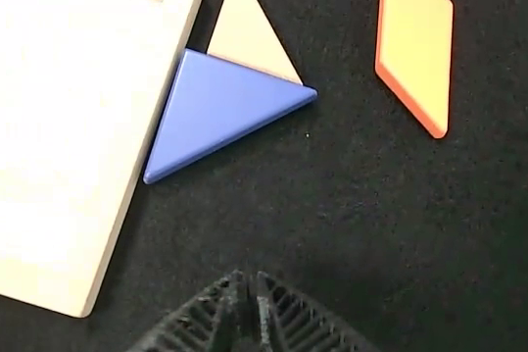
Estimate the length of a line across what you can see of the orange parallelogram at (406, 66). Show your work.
True size: about 2.8 cm
Endpoints: (375, 65), (450, 68)
Size in pixels = sqrt((450 - 375)^2 + (68 - 65)^2) = 75 px
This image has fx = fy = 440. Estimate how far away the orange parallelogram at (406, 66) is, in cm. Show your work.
Distance from the camera = focal length * true size / size in pixels = 440 * 2.8 / 75 = 16.4 cm
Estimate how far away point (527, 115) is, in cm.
16.8
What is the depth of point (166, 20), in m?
0.158
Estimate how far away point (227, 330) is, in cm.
11.4
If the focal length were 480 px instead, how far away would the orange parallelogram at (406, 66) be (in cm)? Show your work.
Distance from the camera = focal length * true size / size in pixels = 480 * 2.8 / 75 = 17.9 cm
